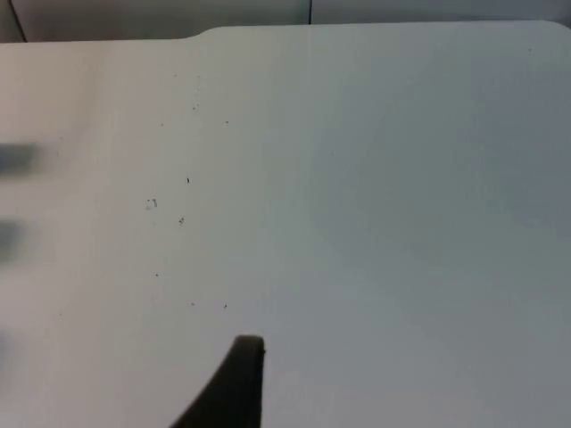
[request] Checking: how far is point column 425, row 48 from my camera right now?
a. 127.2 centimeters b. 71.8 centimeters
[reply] b.
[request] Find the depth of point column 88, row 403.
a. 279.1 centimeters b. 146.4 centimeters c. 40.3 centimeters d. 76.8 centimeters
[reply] c.
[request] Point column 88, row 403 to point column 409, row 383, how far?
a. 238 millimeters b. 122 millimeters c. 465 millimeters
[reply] a.
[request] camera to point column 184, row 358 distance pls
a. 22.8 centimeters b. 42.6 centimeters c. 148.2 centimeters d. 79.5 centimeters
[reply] b.
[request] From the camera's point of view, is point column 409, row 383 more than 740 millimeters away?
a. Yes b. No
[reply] b.
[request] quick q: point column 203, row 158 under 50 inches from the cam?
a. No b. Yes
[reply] b.
